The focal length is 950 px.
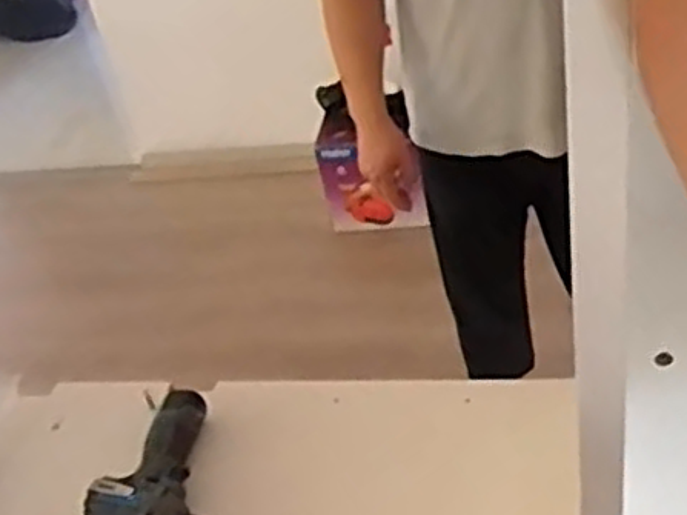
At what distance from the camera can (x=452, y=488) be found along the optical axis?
3.382ft

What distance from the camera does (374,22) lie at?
1565mm

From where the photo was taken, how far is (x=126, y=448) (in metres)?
1.161

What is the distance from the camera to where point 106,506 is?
41.85 inches

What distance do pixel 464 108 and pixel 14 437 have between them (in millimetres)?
837

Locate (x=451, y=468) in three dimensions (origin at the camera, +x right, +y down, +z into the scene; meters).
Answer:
(0.122, 0.239, 1.056)

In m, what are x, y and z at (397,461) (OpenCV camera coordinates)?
(0.063, 0.238, 1.090)

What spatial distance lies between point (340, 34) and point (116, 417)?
0.720 m

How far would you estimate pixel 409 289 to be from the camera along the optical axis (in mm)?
2738

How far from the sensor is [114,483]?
109.3 centimetres

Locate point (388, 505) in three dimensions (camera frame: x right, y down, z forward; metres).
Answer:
(0.050, 0.275, 1.039)

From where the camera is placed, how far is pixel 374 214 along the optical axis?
9.796 feet

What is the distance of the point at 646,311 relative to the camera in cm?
57.6

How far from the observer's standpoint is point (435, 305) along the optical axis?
268.5 centimetres
